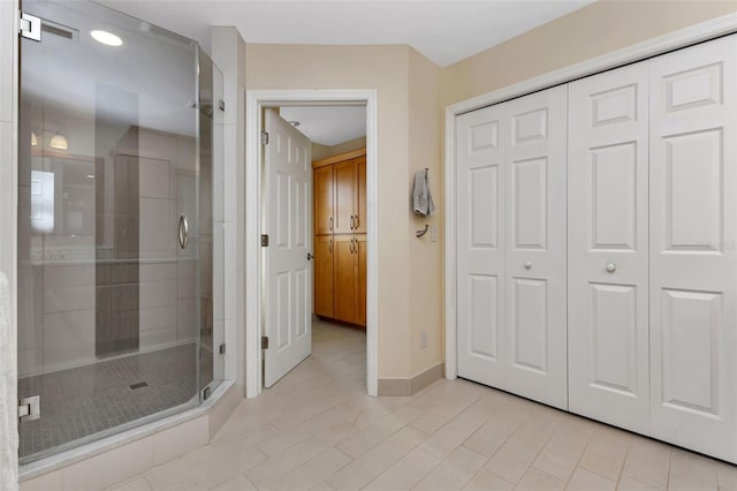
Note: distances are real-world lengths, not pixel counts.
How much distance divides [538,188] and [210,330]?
7.16 ft

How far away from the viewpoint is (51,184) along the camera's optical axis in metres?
1.92

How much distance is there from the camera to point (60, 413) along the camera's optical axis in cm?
159

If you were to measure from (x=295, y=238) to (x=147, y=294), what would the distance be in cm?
119

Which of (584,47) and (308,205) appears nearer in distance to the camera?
(584,47)

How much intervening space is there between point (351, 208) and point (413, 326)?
1.91 metres

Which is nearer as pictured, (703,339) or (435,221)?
(703,339)

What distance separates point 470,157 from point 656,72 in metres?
1.04

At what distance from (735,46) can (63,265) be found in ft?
11.8

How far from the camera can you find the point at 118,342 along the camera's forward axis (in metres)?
2.37

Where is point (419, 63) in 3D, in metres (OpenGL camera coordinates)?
(0.35, 1.25, -2.34)

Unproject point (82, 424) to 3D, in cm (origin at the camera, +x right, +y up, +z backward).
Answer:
(-128, -80, -152)

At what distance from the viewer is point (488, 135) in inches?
90.9

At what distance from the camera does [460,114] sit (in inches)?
97.0

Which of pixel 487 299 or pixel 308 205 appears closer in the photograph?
pixel 487 299

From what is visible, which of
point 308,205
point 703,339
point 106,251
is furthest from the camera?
point 308,205

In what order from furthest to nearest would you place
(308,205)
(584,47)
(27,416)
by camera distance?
1. (308,205)
2. (584,47)
3. (27,416)

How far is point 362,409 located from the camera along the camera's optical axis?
2.02 metres

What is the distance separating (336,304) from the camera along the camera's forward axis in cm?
405

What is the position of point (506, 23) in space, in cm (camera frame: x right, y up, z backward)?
(83, 133, -203)

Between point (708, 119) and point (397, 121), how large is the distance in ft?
5.06

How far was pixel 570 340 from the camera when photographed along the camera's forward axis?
1.96 meters

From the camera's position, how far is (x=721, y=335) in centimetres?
153
